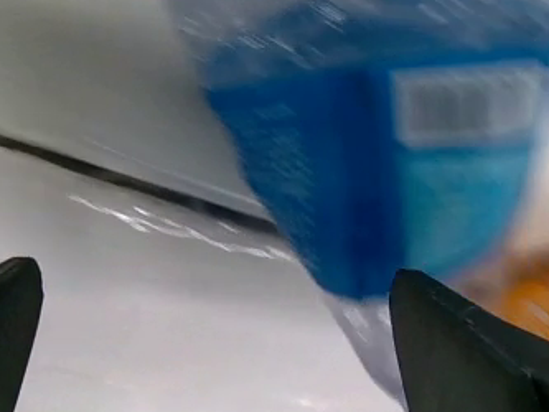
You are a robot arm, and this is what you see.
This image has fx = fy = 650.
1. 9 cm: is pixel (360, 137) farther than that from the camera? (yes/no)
Yes.
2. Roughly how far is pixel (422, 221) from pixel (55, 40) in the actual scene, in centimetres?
Around 10 cm.
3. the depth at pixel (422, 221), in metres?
Around 0.16 m.
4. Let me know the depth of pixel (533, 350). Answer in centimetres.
Around 10 cm.
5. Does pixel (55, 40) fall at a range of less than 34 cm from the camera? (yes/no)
Yes.
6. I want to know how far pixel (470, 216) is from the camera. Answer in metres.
Around 0.16 m.
